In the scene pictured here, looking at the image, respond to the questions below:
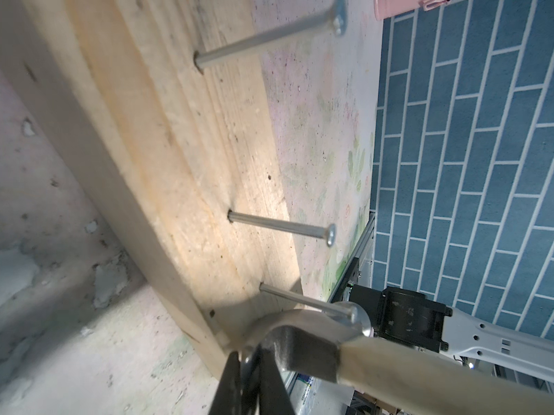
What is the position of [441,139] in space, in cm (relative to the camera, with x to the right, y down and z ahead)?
(35.7, -13.7, 57.3)

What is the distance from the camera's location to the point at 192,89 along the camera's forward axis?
0.077 m

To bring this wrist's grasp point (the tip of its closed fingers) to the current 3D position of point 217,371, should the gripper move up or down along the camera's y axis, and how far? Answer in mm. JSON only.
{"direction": "down", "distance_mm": 38}

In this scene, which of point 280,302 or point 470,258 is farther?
point 470,258

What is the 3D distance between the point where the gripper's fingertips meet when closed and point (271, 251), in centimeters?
5.3

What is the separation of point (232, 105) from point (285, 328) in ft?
0.335

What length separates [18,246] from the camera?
0.219 ft

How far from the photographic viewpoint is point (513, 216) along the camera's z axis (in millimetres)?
560

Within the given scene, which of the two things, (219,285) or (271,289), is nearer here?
(219,285)

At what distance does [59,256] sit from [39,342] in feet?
0.098

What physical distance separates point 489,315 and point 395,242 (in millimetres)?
268

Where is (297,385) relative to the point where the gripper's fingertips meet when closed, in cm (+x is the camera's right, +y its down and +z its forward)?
(3.7, 15.6, 19.8)

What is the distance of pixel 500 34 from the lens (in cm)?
48.5

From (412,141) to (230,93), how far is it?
614 mm

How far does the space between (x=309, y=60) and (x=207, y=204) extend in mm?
208

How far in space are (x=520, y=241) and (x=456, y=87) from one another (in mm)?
339

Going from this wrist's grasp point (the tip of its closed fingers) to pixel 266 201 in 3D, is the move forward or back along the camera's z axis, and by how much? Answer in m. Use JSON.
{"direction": "forward", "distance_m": 0.032}

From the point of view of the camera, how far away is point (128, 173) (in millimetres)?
62

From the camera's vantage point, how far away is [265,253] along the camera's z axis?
0.127 meters

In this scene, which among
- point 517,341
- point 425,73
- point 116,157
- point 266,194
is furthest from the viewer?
point 425,73

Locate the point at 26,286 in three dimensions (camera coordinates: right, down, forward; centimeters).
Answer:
(-8.6, 2.5, 6.9)

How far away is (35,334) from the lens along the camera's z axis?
7.1 centimetres

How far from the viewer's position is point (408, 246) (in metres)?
0.686

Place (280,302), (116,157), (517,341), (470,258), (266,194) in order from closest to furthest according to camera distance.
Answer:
(116,157) → (266,194) → (280,302) → (517,341) → (470,258)

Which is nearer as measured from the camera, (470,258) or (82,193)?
(82,193)

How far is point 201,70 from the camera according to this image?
80 millimetres

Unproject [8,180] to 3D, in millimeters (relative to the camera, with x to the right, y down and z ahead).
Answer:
(-85, -8, 64)
